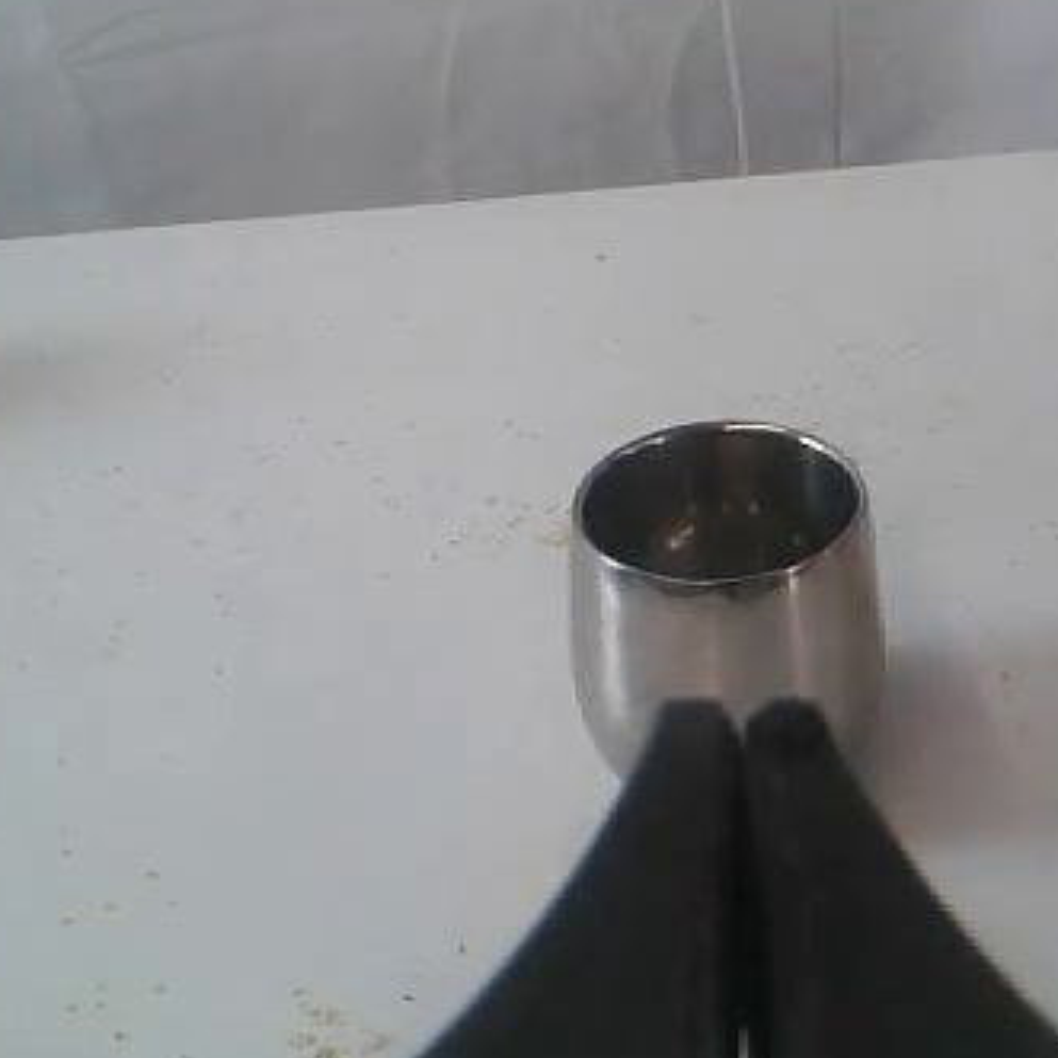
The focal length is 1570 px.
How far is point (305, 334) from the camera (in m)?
0.625
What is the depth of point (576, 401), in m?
0.553
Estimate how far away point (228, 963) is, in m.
0.337
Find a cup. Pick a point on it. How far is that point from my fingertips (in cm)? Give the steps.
Where the fingertips would meet: pixel (739, 815), depth: about 12.0 cm
Cup: pixel (746, 596), depth: about 32.8 cm
Ahead = object depth - fingertip depth = 32.8 - 12.0 = 20.8 cm
Right of the fingertips: about 0.4 cm
Down from the fingertips: about 1.0 cm
Distance = sqrt(ahead^2 + right^2 + down^2) = sqrt(20.8^2 + 0.4^2 + 1.0^2) = 20.8 cm
